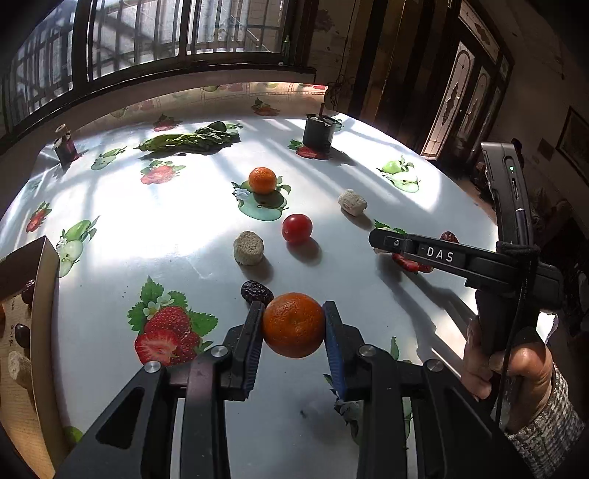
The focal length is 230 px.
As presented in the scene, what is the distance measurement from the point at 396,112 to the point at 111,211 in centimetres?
148.1

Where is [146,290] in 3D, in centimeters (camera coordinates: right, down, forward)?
(-13.1, 3.7, 16.8)

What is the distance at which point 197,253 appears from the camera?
0.203 metres

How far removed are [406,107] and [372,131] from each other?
3.479ft

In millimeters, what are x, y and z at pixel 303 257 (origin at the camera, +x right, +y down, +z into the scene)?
(9, 9, 220)

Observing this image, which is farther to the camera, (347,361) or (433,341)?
(433,341)

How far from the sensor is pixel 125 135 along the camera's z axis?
1.281 feet

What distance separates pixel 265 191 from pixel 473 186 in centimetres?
372.0

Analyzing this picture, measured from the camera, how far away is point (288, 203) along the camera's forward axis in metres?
0.272

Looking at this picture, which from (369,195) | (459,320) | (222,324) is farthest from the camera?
(369,195)

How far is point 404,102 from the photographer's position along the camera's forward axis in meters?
1.073

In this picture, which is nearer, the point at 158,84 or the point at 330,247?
the point at 330,247

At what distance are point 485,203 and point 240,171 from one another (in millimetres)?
3399

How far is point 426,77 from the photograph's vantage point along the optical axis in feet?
3.106

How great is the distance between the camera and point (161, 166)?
302mm

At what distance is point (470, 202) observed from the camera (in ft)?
0.958

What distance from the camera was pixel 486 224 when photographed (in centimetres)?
27.0
